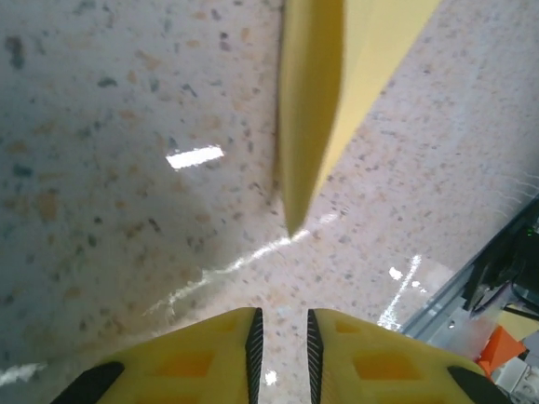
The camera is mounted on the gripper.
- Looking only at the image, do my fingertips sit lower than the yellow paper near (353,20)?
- Yes.
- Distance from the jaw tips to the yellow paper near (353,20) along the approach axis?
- About 2.9cm along the axis.
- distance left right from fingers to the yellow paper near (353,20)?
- Best guess: 1.6cm right.
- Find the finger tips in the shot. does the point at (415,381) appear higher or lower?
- The point at (415,381) is lower in the shot.
